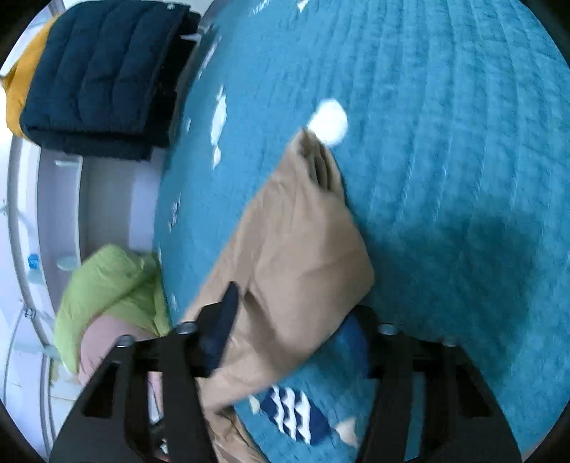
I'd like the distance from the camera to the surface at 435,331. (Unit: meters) 0.073 meters
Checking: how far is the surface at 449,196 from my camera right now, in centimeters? 7.3 centimeters
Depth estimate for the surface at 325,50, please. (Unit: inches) 5.1 inches
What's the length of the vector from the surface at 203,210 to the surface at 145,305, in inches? 21.2 inches
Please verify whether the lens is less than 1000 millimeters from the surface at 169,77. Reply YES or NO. YES
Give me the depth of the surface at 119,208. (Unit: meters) 0.823 meters
